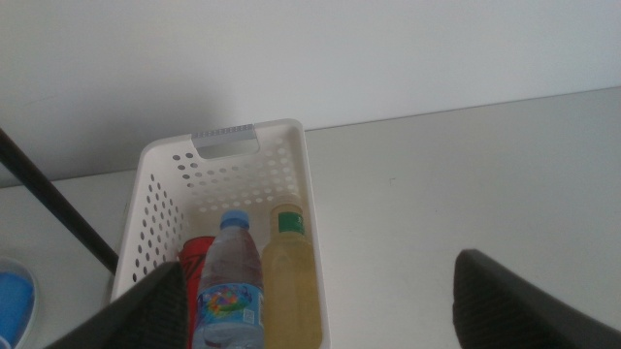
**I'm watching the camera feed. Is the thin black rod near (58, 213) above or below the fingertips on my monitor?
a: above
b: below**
a

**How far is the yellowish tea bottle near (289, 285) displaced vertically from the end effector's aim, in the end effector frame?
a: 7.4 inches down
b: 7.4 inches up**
a

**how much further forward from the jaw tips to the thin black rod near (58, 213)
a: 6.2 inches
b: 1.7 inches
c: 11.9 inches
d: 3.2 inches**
c

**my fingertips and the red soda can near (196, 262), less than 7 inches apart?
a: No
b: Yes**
a

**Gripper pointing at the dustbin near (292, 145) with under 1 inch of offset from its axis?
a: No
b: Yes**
a

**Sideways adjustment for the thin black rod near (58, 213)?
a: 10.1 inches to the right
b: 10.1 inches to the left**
b

